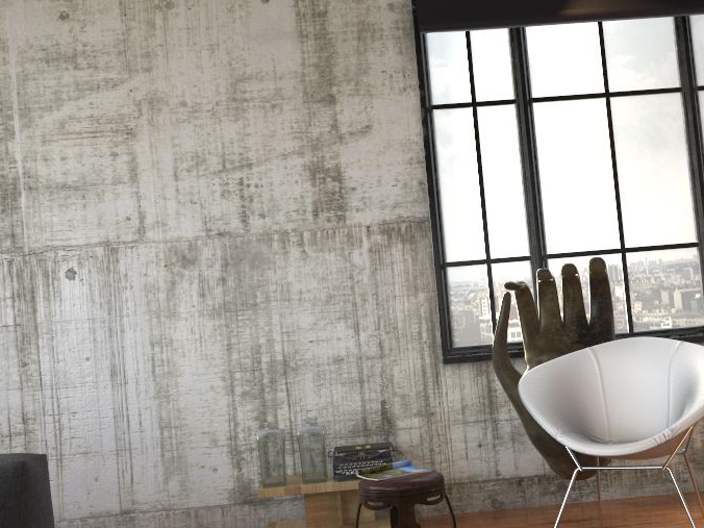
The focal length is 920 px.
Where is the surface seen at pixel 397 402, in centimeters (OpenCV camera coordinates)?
(29, 87, 578)

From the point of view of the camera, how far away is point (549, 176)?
6.02 metres

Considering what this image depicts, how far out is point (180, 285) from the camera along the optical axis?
5.83 m

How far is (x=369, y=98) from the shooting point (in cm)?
594

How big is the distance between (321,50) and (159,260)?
1.69 metres

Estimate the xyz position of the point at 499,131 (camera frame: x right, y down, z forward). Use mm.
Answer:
(968, -868, 6034)

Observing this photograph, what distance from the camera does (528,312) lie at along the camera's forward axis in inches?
214

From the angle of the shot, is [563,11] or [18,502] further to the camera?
[563,11]

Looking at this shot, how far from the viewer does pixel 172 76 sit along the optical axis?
5931 millimetres

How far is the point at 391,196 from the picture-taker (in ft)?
19.3

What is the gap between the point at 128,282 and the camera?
5.83 m

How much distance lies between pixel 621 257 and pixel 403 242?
1.44m

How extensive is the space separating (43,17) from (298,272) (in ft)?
7.53

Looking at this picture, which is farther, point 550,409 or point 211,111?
point 211,111

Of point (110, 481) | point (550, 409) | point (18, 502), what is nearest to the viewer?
point (18, 502)

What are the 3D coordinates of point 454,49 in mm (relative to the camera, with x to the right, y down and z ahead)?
(677, -1414, 6074)

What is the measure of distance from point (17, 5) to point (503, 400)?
3.97 m

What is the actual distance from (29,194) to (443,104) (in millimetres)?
2689

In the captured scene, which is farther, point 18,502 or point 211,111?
point 211,111

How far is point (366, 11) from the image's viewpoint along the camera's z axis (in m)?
5.98

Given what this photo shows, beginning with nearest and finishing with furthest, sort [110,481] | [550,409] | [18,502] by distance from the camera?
[18,502], [550,409], [110,481]

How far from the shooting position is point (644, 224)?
5996 mm

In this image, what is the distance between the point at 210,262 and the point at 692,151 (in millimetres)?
3222
